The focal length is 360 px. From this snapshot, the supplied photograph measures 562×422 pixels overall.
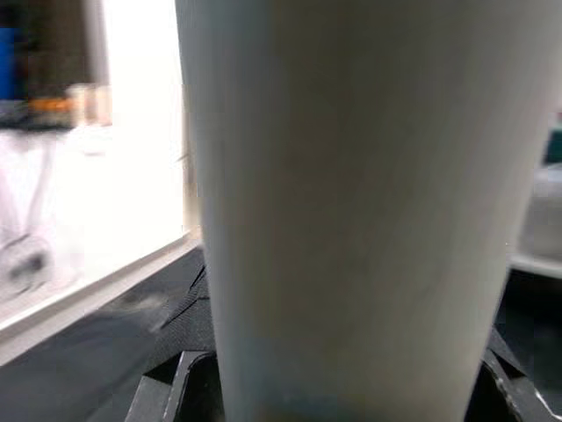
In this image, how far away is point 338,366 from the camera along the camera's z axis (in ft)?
0.175

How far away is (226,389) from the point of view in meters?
0.064

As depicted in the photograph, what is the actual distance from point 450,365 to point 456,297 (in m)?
0.013

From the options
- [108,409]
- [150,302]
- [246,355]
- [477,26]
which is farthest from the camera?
[150,302]

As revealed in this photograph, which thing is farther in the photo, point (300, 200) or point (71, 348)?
point (71, 348)

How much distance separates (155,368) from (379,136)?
0.055 metres

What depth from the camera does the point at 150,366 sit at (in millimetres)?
64

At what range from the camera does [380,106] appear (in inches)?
1.58

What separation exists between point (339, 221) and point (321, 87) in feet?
0.053

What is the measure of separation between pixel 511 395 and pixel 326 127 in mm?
58

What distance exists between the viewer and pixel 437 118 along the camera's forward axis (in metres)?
0.041

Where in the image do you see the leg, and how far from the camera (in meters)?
(351, 220), 0.045 meters

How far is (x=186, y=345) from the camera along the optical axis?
6.7cm

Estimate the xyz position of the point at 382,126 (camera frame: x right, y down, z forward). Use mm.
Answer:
(11, -9, 41)

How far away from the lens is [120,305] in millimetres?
498

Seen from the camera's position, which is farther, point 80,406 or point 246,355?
point 80,406

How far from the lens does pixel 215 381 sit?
0.066 meters

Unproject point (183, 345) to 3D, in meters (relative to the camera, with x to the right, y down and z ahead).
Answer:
(-0.019, 0.026, 0.067)
